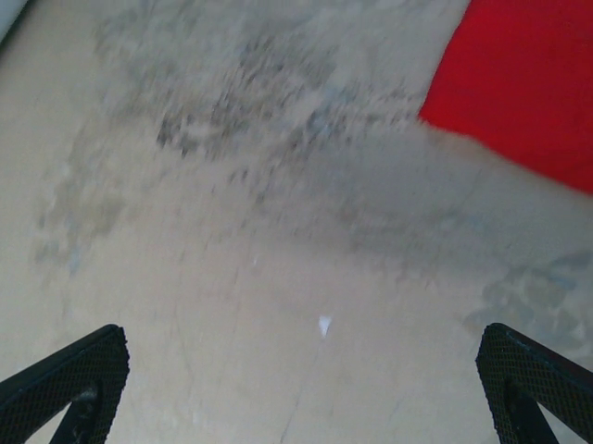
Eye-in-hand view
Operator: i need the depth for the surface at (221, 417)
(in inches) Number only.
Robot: 10.5
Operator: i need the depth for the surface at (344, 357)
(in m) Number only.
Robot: 0.272
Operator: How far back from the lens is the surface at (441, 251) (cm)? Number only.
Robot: 29.0
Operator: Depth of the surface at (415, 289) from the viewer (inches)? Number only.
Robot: 11.1
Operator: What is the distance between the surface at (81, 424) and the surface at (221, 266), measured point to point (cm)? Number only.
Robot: 22.3
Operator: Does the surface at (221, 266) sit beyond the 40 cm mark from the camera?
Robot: No
